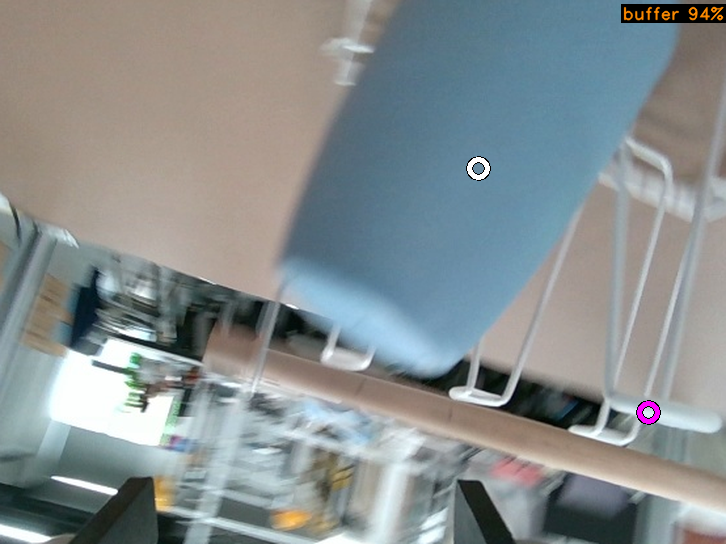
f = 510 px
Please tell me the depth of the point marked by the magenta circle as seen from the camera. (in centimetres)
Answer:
From the viewpoint of this photo, the point marked by the magenta circle is 14.7 centimetres away.
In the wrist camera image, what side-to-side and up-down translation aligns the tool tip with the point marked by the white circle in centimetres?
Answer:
Pointing the fingers straight at the point marked by the white circle calls for a shift of 4.9 centimetres right and 10.5 centimetres up.
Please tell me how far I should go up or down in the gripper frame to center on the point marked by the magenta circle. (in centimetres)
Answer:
In the eye-in-hand camera, the up/down gap between the gripper's aim and the point marked by the magenta circle is 3.6 centimetres up.
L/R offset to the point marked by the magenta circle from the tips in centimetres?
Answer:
To be in line with the point marked by the magenta circle, the fingertips should slide 10.1 centimetres right.
